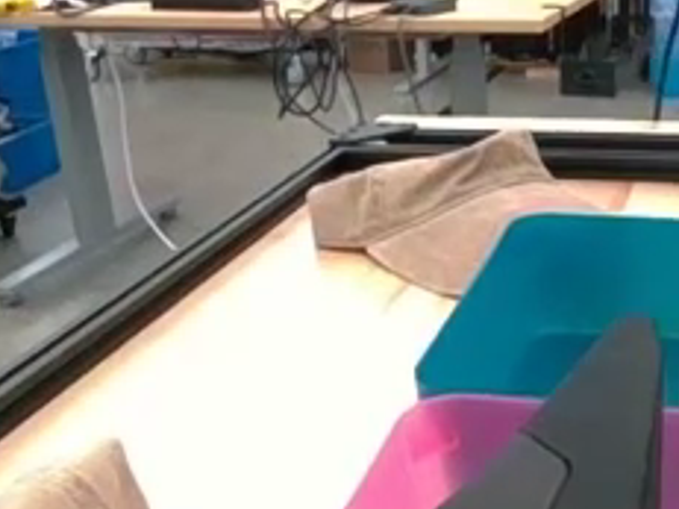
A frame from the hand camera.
Give me the range from the camera to the point at (174, 336). [cm] Tell me briefly.
It's about 59 centimetres away.
Let me know the depth of the point at (454, 195). [cm] Tell me briefly.
I'd say 67 centimetres.
How far does the point at (119, 142) lie from the point of view of this shot, in cm? Tell me briefly.
Estimated at 345 centimetres.
The point at (210, 469) vs the point at (30, 110): is the first one farther from the camera?
no
Tell me the distance from the viewpoint to the point at (104, 157). [cm] Tell me briefly.
Maybe 328 centimetres.
